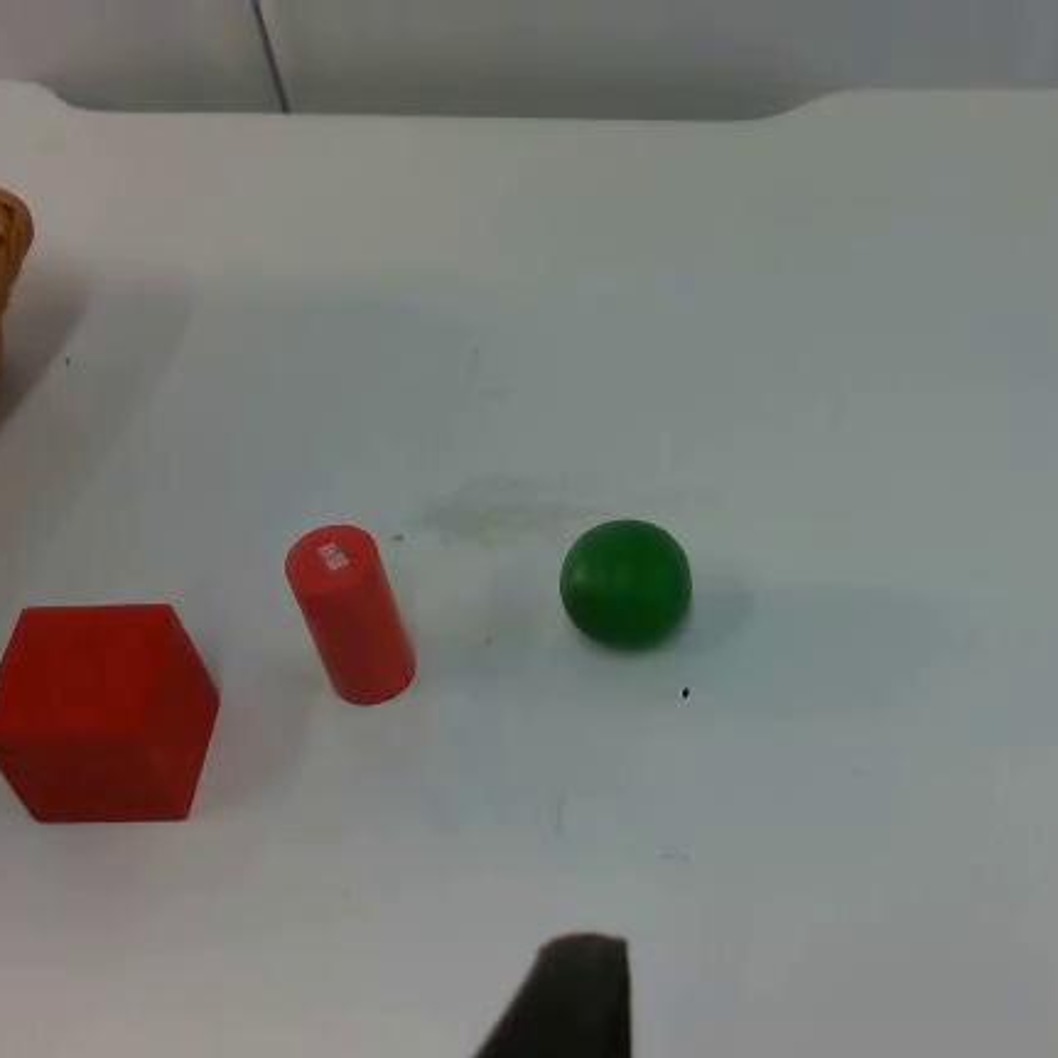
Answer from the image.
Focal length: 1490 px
**Jaw opening for the green ball (mm)?**
approximately 44 mm

**The red cylinder width (mm)?**
approximately 28 mm

**Find the depth of the red cylinder. In mm, please.**
approximately 465 mm

